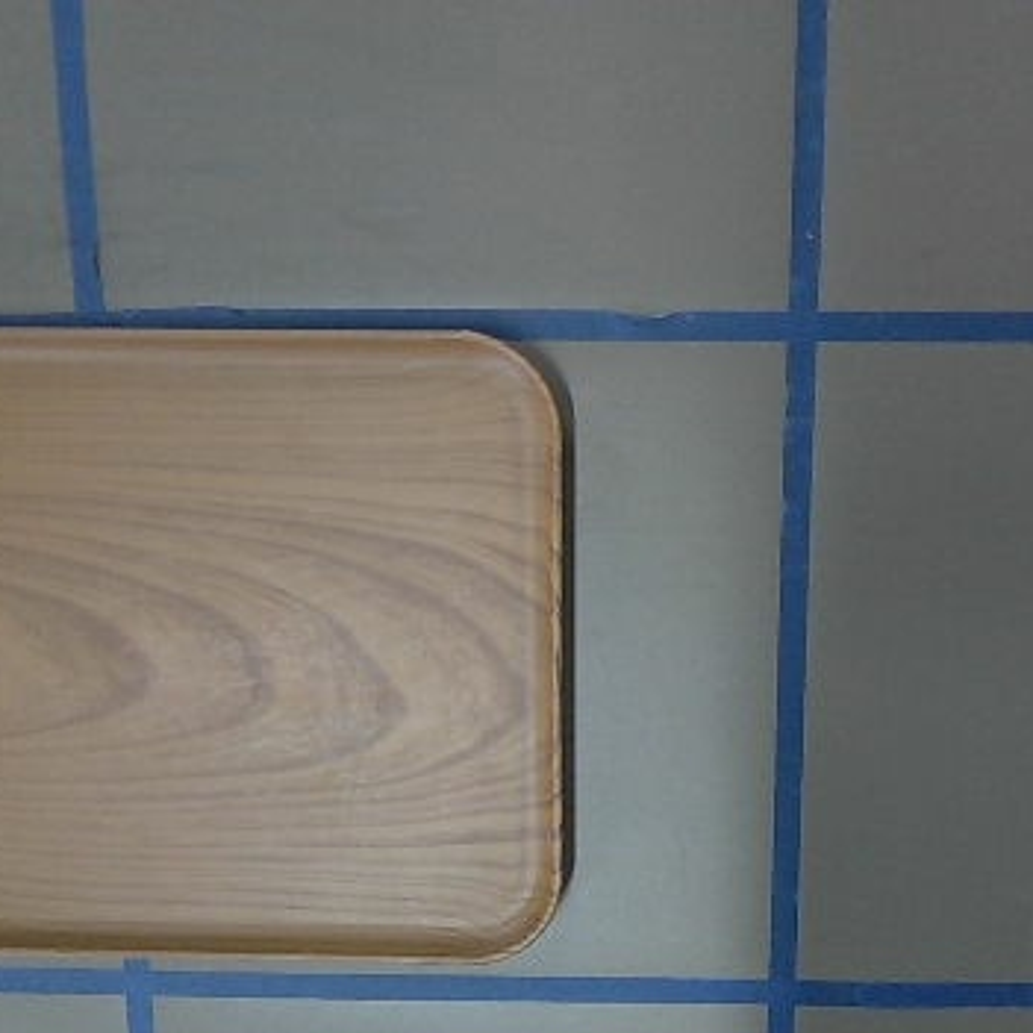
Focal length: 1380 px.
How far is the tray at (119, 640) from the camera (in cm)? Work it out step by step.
Physical size ≈ 22.1 cm
Edge pixels: (129, 334), (129, 949)
Size in the image = 949 − 334 = 615 px
Depth = focal length × physical size / size in the image = 1380 × 22.1 / 615 = 49.6 cm
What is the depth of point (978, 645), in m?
0.481
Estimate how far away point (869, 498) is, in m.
0.472
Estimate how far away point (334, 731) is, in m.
0.491
